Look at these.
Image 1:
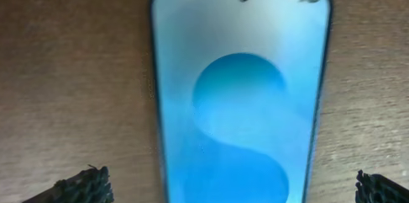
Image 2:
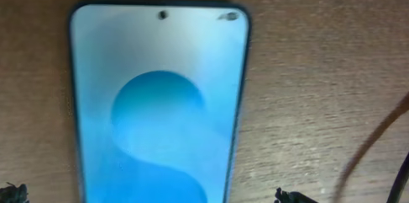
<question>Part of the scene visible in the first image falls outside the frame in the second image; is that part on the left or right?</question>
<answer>Left.</answer>
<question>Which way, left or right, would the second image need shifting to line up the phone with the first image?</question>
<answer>Right.</answer>
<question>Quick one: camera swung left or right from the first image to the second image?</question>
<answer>Right.</answer>
